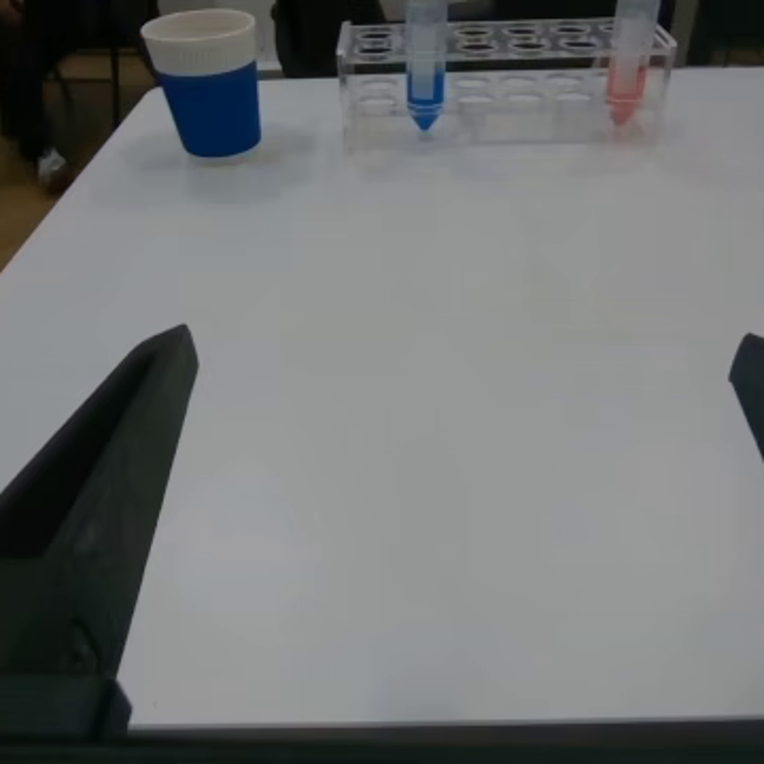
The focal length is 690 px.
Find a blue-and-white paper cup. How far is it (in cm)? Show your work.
Position in the image: (200, 41)
Opposite edges: (164, 89), (254, 80)
Apparent span = sqrt((254 - 164)^2 + (89 - 80)^2) = 90 px
True span: about 6.2 cm
Distance from the camera = focal length * true span / apparent span = 690 * 6.2 / 90 = 47.5 cm
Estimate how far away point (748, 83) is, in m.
0.596
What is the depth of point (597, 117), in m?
0.513
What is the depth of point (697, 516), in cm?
26.8
